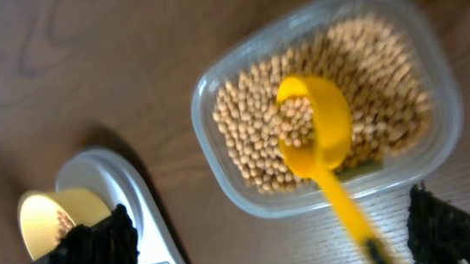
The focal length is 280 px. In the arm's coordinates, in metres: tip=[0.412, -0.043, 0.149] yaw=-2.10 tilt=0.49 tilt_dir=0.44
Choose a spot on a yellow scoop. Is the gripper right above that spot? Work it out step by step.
Yellow scoop: at (312, 160)
Where the gripper would land: (319, 159)
Offset right in the picture: about -0.006 m
Offset up in the picture: about -0.002 m
Picture right, in the arm's axes = (cos(yaw), sin(yaw)) = (cos(-2.10), sin(-2.10)) = (-0.505, -0.863)
Picture up, in the arm's axes = (-sin(yaw), cos(yaw)) = (0.863, -0.505)
Move = offset right * picture right + offset up * picture up = -0.006 * (-0.505, -0.863) + (-0.002) * (0.863, -0.505) = (0.001, 0.006) m
New position = tip + move = (0.412, -0.043) + (0.001, 0.006) = (0.413, -0.037) m
Distance to move = sqrt(0.001^2 + 0.006^2) = 0.006 m
Lined up (within 0.02 m)? 0.006 < 0.02, so yes
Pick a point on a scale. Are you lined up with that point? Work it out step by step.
Scale: at (99, 171)
Where the gripper would land: (319, 159)
Offset right in the picture: about -0.260 m
Offset up in the picture: about -0.055 m
Picture right, in the arm's axes = (cos(yaw), sin(yaw)) = (cos(-2.10), sin(-2.10)) = (-0.505, -0.863)
Picture up, in the arm's axes = (-sin(yaw), cos(yaw)) = (0.863, -0.505)
Move = offset right * picture right + offset up * picture up = -0.260 * (-0.505, -0.863) + (-0.055) * (0.863, -0.505) = (0.084, 0.252) m
New position = tip + move = (0.412, -0.043) + (0.084, 0.252) = (0.496, 0.209) m
Distance to move = sqrt(0.084^2 + 0.252^2) = 0.266 m
Lined up (within 0.02 m)? 0.266 >= 0.02, so no
